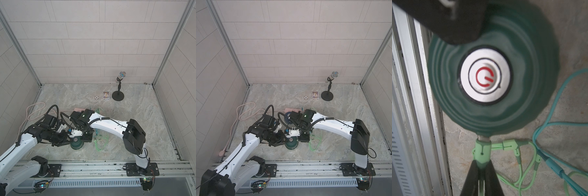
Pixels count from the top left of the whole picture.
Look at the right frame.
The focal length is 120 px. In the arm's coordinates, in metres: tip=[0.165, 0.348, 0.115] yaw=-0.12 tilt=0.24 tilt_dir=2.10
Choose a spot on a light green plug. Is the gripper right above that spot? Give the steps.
Light green plug: at (482, 149)
Going straight down, the gripper lands at: (490, 114)
Offset right in the picture ~ 0.002 m
Offset up in the picture ~ 0.021 m (as if seen from straight overhead; perspective puts the point's pixel below the landing spot)
Picture right, in the arm's axes = (cos(yaw), sin(yaw)) = (cos(-0.12), sin(-0.12)) = (0.993, -0.120)
Picture up, in the arm's axes = (-sin(yaw), cos(yaw)) = (0.120, 0.993)
Move = offset right * picture right + offset up * picture up = 0.002 * (0.993, -0.120) + 0.021 * (0.120, 0.993) = (0.005, 0.021) m
Target = tip + move = (0.165, 0.348) + (0.005, 0.021) = (0.170, 0.369) m
Distance to move = sqrt(0.005**2 + 0.021**2) = 0.022 m
Lined up (within 0.02 m)? 0.022 >= 0.02, so no
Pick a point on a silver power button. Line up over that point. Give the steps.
Silver power button: at (484, 77)
Going straight down, the gripper lands at: (490, 114)
Offset right in the picture ~ 0.004 m
Offset up in the picture ~ 0.068 m
Picture right, in the arm's axes = (cos(yaw), sin(yaw)) = (cos(-0.12), sin(-0.12)) = (0.993, -0.120)
Picture up, in the arm's axes = (-sin(yaw), cos(yaw)) = (0.120, 0.993)
Move = offset right * picture right + offset up * picture up = 0.004 * (0.993, -0.120) + 0.068 * (0.120, 0.993) = (0.012, 0.067) m
Target = tip + move = (0.165, 0.348) + (0.012, 0.067) = (0.177, 0.415) m
Distance to move = sqrt(0.012**2 + 0.067**2) = 0.068 m
Lined up before the move (within 0.02 m)? 0.068 >= 0.02, so no
